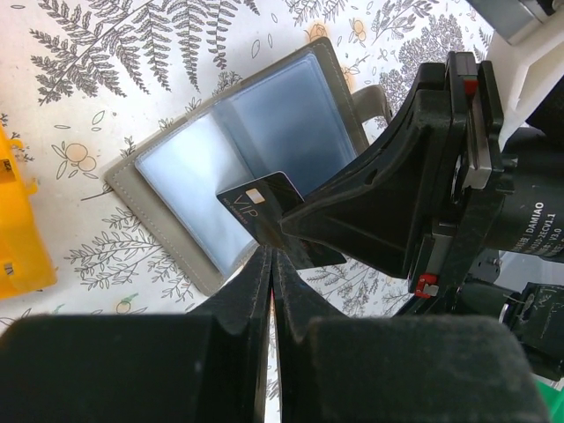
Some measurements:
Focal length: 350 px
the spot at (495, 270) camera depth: 48 centimeters
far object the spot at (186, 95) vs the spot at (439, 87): the spot at (186, 95)
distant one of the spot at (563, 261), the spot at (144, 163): the spot at (144, 163)
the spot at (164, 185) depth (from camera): 21 centimeters
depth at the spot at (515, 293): 38 centimeters
